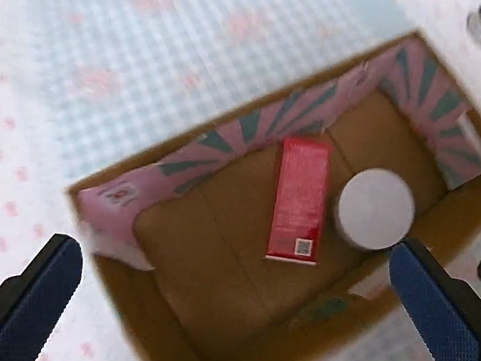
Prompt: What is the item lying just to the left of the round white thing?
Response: It is a slim red carton with a small square code printed near one end.

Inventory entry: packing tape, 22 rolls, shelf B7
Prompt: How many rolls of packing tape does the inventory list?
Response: 22 rolls

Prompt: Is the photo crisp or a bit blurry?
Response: It is somewhat soft and blurry, especially in the background.

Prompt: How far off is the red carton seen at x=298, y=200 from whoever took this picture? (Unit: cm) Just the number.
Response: 28.4

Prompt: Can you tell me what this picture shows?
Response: An open cardboard box holding a couple of small items sits on a patterned cloth, with dark blue gripper fingers at the left and right edges.

